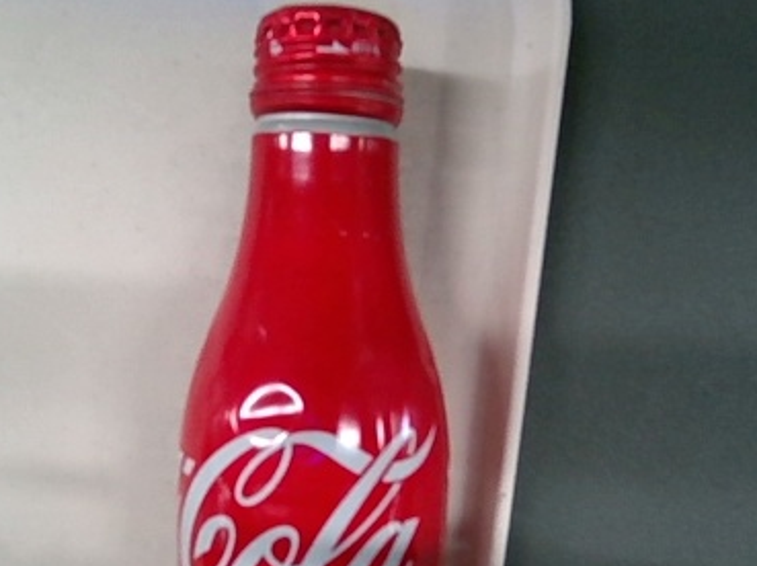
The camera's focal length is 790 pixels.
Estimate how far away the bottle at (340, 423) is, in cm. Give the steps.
True size: about 4.9 cm
Opposite edges: (186, 419), (446, 426)
Size in the image = sqrt((446 - 186)^2 + (426 - 419)^2) = 260 px
Depth = focal length * true size / size in the image = 790 * 4.9 / 260 = 14.9 cm
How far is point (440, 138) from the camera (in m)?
0.176
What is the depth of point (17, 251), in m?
0.182
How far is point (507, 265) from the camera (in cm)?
17.7
